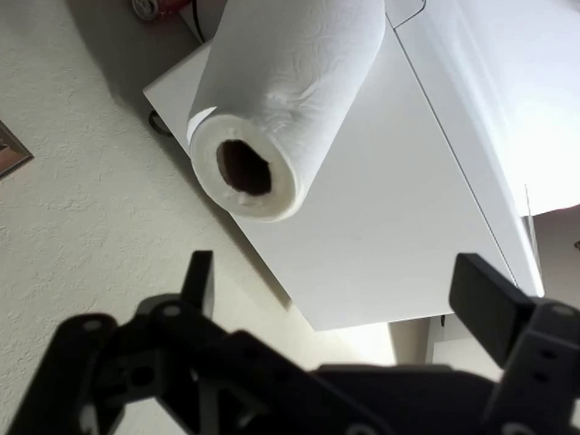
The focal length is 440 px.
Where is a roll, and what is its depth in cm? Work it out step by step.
Location: (297, 78)
Edge pixels: (204, 68), (343, 120)
Apparent size = √((343 - 204)² + (120 - 68)²) = 148 px
True size ≈ 11.4 cm
Distance = focal length × true size / apparent size = 440 × 11.4 / 148 = 33.9 cm
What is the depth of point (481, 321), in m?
0.139
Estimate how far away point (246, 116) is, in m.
0.295
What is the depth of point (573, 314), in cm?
11.3
